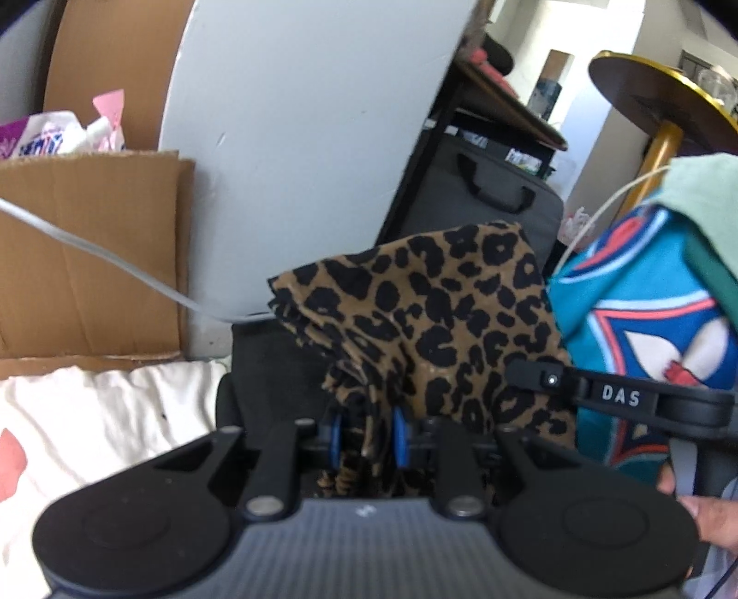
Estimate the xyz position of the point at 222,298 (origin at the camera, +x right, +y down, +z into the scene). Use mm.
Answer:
(-181, -17, 398)

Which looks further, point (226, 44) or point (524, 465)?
point (226, 44)

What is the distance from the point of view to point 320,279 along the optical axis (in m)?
0.14

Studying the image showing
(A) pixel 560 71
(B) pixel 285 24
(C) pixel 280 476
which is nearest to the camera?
(C) pixel 280 476

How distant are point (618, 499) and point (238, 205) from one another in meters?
0.38

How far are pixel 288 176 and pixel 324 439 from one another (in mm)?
297

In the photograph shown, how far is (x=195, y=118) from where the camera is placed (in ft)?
0.89

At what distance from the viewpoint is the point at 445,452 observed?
0.263 ft

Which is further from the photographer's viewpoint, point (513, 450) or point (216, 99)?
point (216, 99)

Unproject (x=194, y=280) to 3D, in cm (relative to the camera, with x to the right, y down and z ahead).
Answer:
(-21.1, -3.9, 37.9)

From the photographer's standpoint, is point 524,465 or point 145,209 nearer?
point 524,465

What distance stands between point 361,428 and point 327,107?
0.958 feet

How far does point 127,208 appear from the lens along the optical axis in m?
0.27

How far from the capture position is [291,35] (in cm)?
24.1

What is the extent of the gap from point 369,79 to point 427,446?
31.4 centimetres

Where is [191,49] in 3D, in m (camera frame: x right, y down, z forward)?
(-0.179, -0.268, 0.233)

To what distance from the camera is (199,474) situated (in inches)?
2.51

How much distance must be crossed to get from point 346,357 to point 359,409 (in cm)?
2.0

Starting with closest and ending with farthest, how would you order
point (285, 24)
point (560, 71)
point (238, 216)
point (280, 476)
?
point (280, 476)
point (285, 24)
point (238, 216)
point (560, 71)

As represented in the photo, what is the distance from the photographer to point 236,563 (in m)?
0.04

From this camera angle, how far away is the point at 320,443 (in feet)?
0.32

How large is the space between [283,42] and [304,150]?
0.390 feet

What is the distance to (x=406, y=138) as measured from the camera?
1.004 ft
